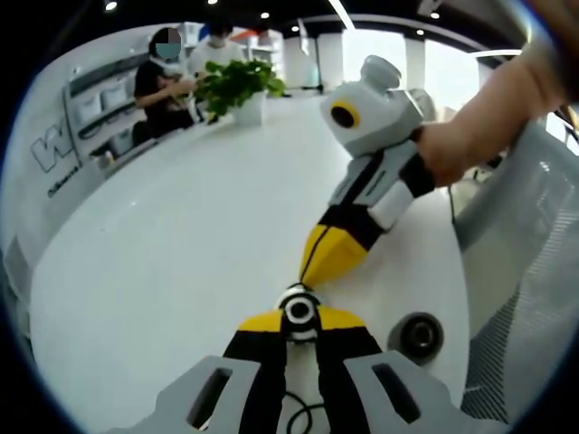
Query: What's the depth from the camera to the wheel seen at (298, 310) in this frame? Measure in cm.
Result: Roughly 11.8 centimeters from the viewpoint.
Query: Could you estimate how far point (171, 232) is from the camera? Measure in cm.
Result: The camera is 22.6 centimeters from point (171, 232).
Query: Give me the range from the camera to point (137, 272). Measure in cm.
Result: Looks like 17.4 centimeters.
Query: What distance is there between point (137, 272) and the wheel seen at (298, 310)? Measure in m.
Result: Around 0.208 meters.
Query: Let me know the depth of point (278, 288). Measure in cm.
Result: Looks like 15.7 centimeters.
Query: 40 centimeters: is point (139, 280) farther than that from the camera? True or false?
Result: false
